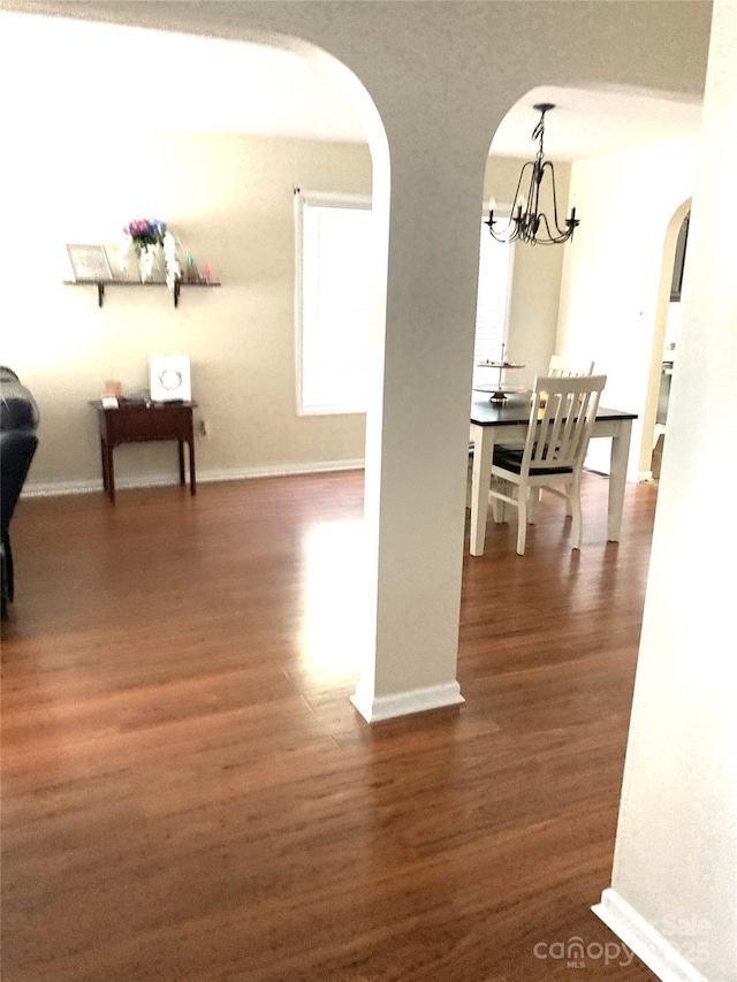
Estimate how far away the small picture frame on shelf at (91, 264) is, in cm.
526.2
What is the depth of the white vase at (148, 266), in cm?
532.8
